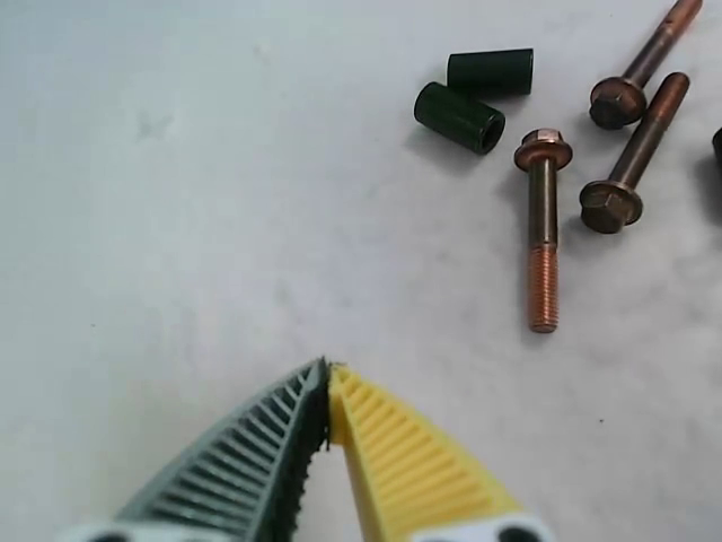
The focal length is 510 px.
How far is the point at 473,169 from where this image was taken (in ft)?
0.656

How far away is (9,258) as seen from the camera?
0.255m

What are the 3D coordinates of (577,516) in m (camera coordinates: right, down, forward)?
(0.060, 0.068, 0.144)

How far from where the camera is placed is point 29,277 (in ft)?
0.806

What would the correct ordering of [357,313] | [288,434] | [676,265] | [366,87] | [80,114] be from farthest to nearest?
[80,114] → [366,87] → [357,313] → [676,265] → [288,434]

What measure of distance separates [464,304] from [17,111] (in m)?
0.297

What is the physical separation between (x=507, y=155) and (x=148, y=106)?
19.1 cm

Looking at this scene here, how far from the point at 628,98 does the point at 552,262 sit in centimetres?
6.7

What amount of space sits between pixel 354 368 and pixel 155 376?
8.3cm

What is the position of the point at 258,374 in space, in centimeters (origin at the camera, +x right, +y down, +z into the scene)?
(-3.9, 3.8, 19.2)

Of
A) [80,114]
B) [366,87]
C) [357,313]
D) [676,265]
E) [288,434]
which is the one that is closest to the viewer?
[288,434]

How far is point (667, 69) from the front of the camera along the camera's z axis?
0.192 metres

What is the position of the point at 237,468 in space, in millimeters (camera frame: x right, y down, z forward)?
(-22, 35, 92)

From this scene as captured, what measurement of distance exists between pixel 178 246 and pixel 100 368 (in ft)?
0.196

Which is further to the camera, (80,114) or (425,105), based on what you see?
(80,114)

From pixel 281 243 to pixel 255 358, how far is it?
49 mm

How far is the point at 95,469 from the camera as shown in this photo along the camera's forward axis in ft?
0.634

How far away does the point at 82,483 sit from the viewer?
0.192m

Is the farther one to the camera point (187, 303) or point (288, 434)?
point (187, 303)

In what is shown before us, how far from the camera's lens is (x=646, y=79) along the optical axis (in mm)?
187

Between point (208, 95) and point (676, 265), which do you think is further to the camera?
point (208, 95)

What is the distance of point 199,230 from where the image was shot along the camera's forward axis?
0.746 ft

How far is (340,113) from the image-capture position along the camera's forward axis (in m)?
0.231
